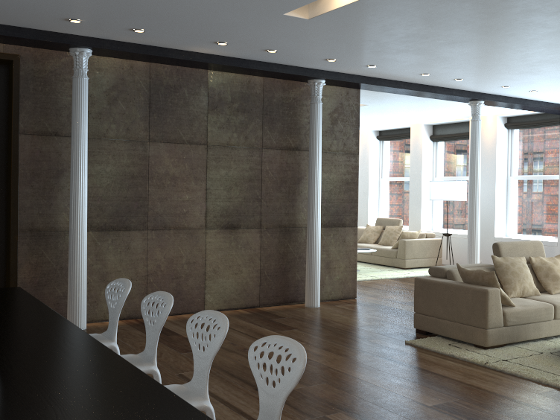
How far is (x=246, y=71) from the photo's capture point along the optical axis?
7.91 metres

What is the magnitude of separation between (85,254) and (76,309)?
0.57 meters

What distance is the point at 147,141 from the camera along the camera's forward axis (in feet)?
24.7

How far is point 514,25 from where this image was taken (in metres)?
5.85

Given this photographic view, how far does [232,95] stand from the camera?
806 cm

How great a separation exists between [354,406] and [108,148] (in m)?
4.20

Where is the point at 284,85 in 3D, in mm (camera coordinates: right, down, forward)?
(54, -1598, 8436)

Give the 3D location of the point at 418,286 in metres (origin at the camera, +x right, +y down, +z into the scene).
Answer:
(1.45, 0.80, 6.86)

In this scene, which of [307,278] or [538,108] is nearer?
[307,278]

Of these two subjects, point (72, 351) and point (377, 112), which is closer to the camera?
point (72, 351)

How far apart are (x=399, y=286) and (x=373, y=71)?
3773 mm

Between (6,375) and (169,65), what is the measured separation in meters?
5.56

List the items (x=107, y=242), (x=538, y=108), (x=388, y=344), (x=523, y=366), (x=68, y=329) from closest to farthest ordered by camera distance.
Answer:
(x=68, y=329), (x=523, y=366), (x=388, y=344), (x=107, y=242), (x=538, y=108)

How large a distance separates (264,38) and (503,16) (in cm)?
232

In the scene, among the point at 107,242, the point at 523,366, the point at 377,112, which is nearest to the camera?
the point at 523,366

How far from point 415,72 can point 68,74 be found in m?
4.13

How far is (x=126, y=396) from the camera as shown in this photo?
2334 millimetres

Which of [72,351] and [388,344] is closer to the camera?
[72,351]

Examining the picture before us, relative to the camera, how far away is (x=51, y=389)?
7.90 feet

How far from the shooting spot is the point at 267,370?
278cm

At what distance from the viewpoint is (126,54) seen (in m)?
7.08

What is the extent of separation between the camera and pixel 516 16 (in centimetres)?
556

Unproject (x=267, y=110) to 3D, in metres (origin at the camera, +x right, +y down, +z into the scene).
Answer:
(-0.15, -1.26, 8.33)
